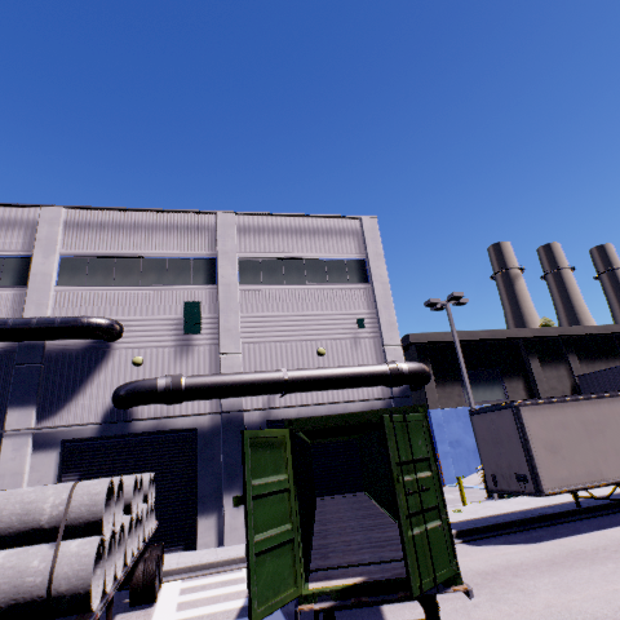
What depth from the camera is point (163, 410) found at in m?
17.6

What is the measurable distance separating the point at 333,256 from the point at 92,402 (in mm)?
13092

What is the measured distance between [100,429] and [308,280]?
11319 millimetres

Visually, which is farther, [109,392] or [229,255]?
[229,255]

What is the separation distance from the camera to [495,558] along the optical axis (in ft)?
38.8

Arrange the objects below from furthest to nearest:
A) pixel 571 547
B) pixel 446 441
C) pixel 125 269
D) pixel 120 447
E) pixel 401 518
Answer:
pixel 446 441 > pixel 125 269 > pixel 120 447 > pixel 571 547 > pixel 401 518

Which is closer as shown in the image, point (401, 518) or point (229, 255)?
point (401, 518)

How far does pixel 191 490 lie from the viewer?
56.4 ft

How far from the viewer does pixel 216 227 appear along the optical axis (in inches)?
819

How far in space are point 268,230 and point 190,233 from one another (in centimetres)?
396

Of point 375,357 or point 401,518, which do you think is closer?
point 401,518

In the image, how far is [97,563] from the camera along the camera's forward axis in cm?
635

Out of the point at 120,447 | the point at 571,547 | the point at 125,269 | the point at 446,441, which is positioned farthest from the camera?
the point at 446,441

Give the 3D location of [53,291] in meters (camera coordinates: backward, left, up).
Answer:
(-18.09, 11.24, 0.88)

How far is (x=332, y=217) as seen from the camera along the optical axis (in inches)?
898

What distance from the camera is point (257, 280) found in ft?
67.9

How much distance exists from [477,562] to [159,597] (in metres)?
8.71

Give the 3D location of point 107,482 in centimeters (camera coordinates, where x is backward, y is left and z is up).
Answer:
(-660, 313, -264)

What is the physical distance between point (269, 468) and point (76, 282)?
16.9 metres

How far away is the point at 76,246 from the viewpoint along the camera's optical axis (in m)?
19.0

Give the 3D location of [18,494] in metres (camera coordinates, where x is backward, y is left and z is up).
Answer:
(-6.27, 4.27, -2.67)

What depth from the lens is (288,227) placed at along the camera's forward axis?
22015mm

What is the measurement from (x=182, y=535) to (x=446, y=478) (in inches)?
773
